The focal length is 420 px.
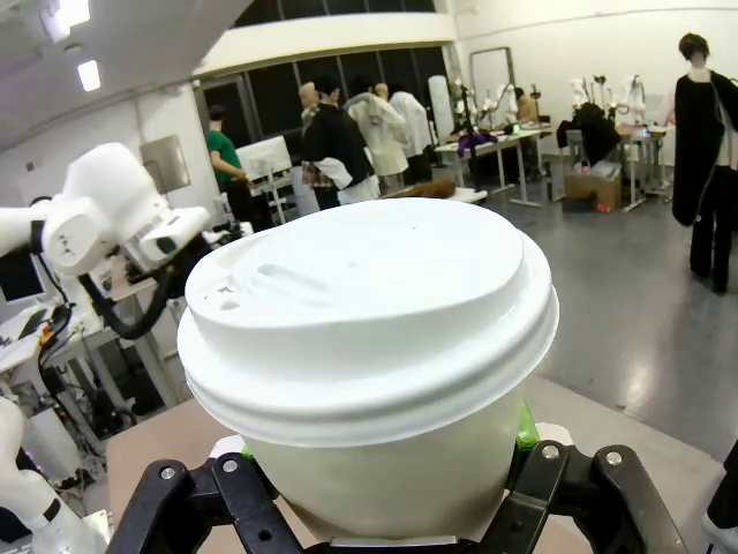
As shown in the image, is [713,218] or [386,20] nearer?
[713,218]

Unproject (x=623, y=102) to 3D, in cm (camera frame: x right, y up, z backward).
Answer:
(284.9, 206.6, -379.8)

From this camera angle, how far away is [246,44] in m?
5.525

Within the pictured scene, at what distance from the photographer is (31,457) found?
1722mm

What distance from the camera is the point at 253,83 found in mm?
5939

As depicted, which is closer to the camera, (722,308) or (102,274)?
(722,308)

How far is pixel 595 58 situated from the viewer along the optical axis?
439.0 centimetres

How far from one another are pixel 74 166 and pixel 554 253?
3519 millimetres

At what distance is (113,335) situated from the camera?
186.0 cm

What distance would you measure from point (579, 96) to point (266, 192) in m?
4.119

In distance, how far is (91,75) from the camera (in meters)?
3.261

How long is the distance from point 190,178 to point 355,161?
3965 mm

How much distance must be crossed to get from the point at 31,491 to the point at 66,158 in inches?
235.60

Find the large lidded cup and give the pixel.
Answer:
[369, 345]

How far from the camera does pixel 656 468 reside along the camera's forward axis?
49.59 inches

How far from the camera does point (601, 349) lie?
2.066m

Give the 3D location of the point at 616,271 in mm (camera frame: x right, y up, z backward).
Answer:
(1868, 110, -2809)

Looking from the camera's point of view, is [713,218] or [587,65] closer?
[713,218]
